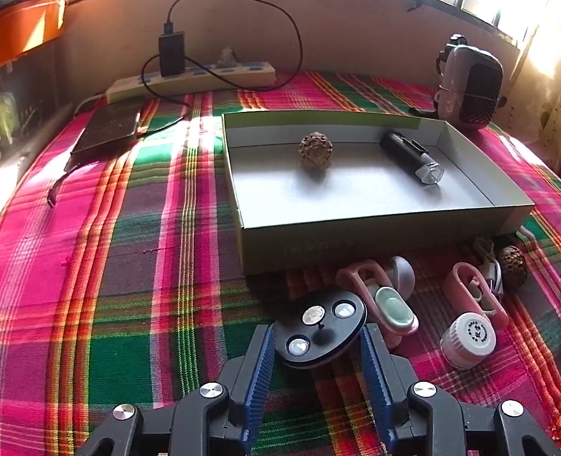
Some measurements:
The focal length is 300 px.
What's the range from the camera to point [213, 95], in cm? 38.2 cm.
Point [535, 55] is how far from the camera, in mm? 475 mm.
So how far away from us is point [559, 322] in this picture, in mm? 140 mm.
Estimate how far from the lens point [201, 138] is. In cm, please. 27.8 cm.
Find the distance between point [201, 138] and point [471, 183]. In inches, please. 10.7 in.
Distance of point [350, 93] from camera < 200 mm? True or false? False.
